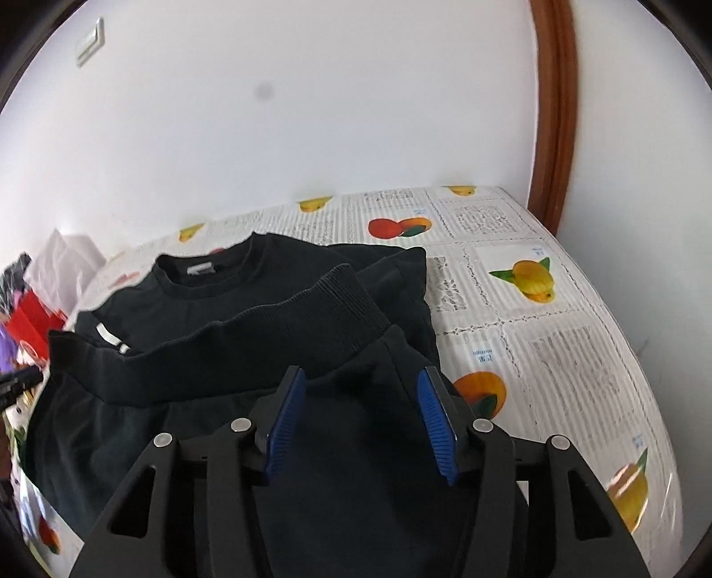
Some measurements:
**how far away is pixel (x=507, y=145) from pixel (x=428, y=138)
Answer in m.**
About 0.147 m.

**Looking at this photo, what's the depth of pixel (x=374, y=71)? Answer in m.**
About 0.285 m.

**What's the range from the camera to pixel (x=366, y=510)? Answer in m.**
About 0.118 m.

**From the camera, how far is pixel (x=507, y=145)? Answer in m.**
About 0.366 m.

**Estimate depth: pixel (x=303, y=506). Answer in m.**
About 0.121 m.

